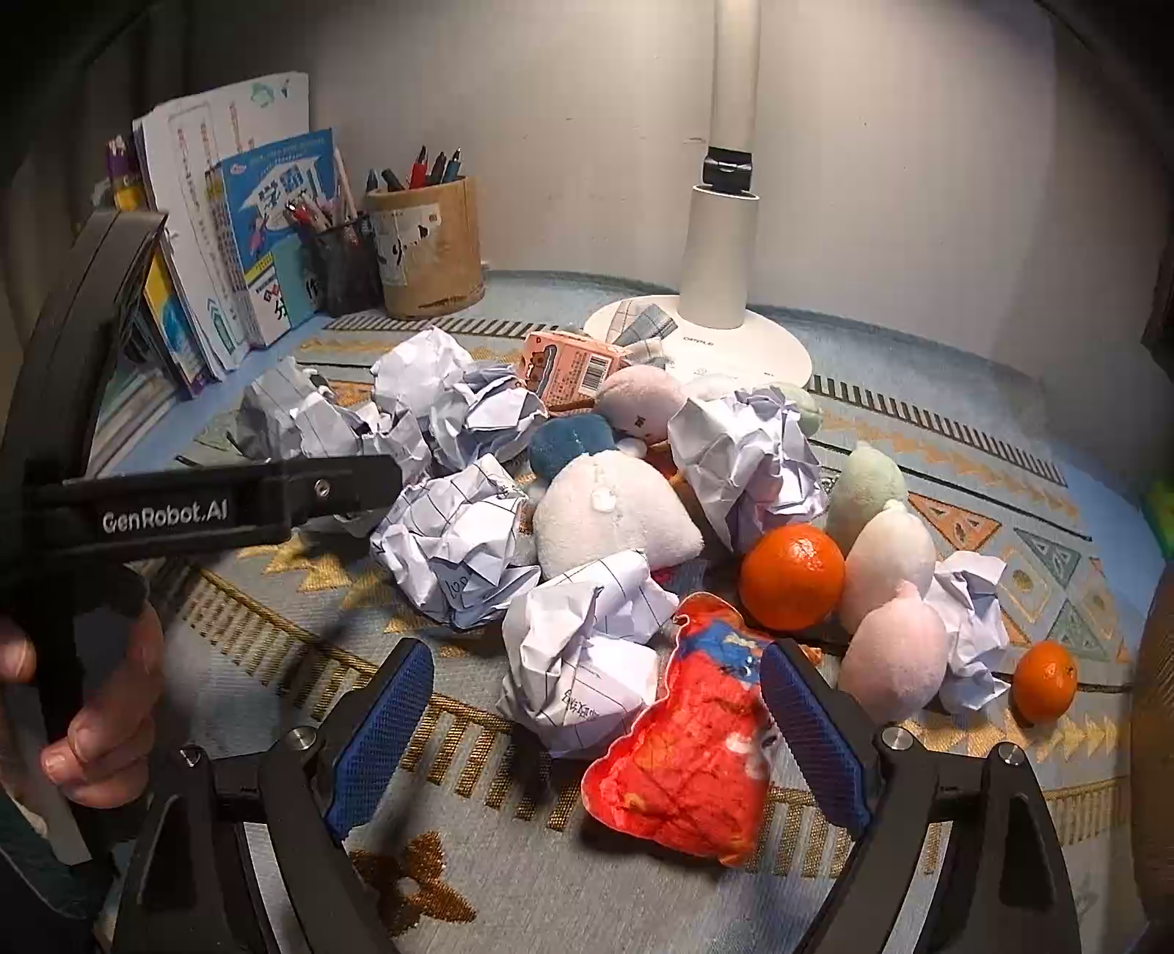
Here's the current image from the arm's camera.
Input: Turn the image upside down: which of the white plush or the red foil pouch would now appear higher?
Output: the red foil pouch
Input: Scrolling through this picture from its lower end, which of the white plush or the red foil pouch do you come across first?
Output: the red foil pouch
